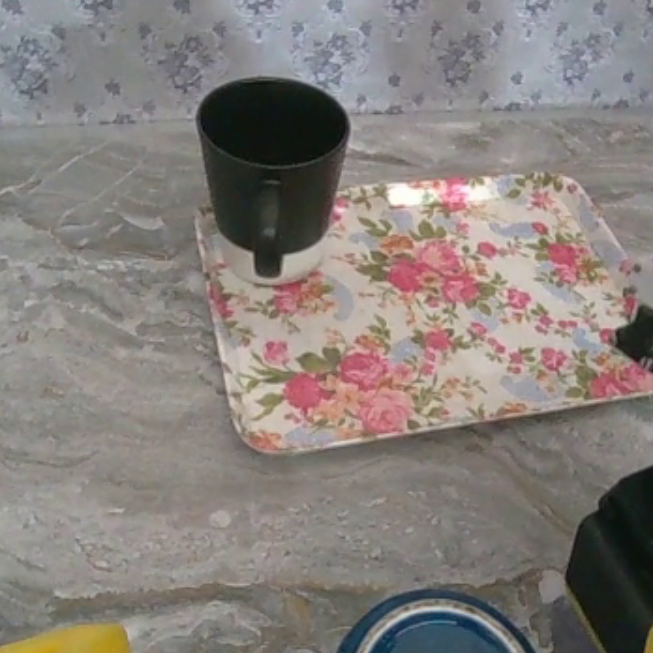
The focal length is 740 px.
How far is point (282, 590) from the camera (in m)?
0.366
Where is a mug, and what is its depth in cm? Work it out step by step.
Position in the image: (274, 134)
Edge pixels: (265, 77), (300, 276)
Size in pixels = √((300 − 265)² + (276 − 77)²) = 202 px
Actual size ≈ 12.2 cm
Depth = focal length × actual size ÷ size in pixels = 740 × 12.2 ÷ 202 = 44.7 cm
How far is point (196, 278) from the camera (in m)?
0.484
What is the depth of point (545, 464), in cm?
43.2
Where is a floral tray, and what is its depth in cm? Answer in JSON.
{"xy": [466, 303], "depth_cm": 49.7}
